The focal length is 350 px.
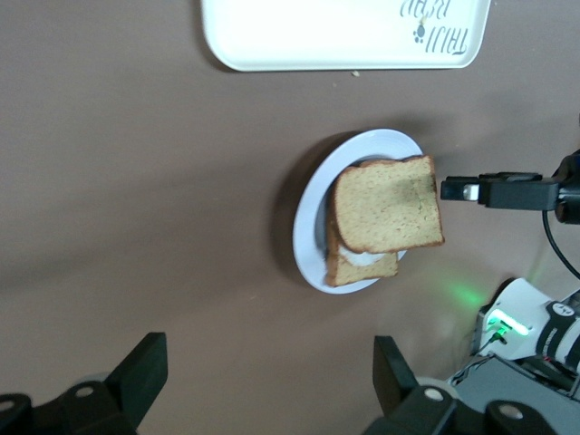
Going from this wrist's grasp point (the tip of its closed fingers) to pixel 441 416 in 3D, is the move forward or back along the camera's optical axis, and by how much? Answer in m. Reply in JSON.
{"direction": "back", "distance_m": 0.069}

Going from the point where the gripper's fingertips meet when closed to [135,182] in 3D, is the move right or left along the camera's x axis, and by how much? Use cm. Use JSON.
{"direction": "left", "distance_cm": 13.3}

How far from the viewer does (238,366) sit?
1.551ft

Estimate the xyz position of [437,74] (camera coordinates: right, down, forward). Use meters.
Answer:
(0.192, -0.195, 0.463)

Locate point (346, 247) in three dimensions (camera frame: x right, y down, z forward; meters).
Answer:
(0.063, 0.031, 0.412)

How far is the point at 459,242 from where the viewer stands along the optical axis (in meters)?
0.65

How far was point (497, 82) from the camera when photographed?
0.54 metres

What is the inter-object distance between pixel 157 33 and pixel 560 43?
648 millimetres

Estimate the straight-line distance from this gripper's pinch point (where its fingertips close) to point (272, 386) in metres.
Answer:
0.41

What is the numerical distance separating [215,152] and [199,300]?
17.0cm

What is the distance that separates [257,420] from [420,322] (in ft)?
1.17

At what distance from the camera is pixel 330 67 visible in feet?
1.22

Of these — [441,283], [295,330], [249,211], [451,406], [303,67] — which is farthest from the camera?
[441,283]

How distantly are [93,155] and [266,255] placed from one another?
0.21 m

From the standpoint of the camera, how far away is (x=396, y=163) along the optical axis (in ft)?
1.38

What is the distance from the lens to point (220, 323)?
1.408 feet

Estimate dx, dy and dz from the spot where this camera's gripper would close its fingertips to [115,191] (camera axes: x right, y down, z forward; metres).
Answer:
(-0.148, -0.089, 0.148)

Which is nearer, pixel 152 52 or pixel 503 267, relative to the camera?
pixel 152 52

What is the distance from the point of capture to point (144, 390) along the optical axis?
13.0cm

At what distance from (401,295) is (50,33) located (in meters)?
0.58

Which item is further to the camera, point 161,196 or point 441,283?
point 441,283

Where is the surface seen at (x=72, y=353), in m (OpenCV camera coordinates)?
(-0.220, 0.132, 0.346)

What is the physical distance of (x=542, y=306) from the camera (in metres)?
0.76

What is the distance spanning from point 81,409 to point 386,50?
0.43 m

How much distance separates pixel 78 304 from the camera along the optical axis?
0.33 m

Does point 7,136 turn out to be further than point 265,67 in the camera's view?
No

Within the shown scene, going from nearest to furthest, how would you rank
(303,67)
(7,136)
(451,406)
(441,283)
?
(451,406), (7,136), (303,67), (441,283)
